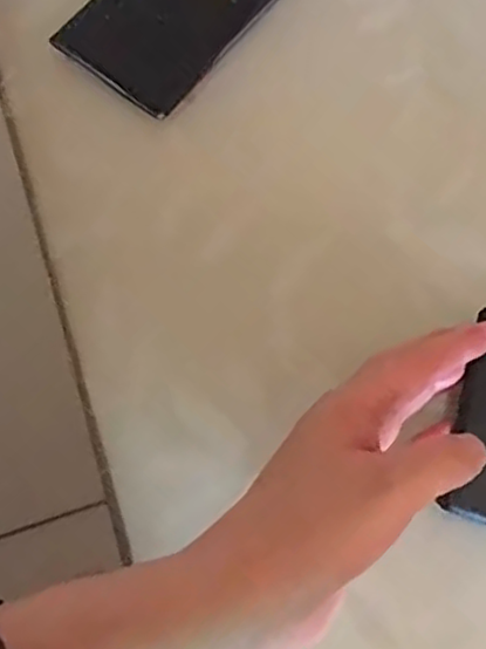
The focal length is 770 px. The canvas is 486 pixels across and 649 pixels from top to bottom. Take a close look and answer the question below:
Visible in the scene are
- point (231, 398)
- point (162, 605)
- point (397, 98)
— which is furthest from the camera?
point (397, 98)

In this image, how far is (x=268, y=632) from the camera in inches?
10.10

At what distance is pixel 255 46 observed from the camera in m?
0.409

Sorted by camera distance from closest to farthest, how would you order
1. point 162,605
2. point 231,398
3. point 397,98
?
1. point 162,605
2. point 231,398
3. point 397,98

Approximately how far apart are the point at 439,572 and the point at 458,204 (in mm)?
178

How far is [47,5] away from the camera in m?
0.408

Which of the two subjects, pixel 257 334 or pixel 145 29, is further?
pixel 145 29

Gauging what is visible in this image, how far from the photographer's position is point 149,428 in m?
0.353

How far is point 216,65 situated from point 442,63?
124mm

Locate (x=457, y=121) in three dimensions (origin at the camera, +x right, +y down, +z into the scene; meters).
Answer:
(0.115, -0.110, 0.405)

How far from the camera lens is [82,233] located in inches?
14.77

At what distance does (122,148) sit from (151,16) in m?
0.081

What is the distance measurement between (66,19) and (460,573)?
1.125ft

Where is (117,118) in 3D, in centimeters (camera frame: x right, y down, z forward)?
(-6.5, -10.6, 39.1)

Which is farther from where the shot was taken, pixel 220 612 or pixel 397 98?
pixel 397 98

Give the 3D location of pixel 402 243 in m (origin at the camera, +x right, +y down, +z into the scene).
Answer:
(0.080, -0.041, 0.381)

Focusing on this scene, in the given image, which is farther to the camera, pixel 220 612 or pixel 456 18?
pixel 456 18

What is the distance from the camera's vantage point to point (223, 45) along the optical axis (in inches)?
16.07

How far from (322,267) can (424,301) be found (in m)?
0.052

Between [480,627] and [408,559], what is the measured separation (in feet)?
0.132

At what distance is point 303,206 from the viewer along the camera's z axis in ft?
1.250

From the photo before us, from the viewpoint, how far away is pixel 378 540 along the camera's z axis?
259 millimetres

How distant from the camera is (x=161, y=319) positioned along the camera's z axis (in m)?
0.364
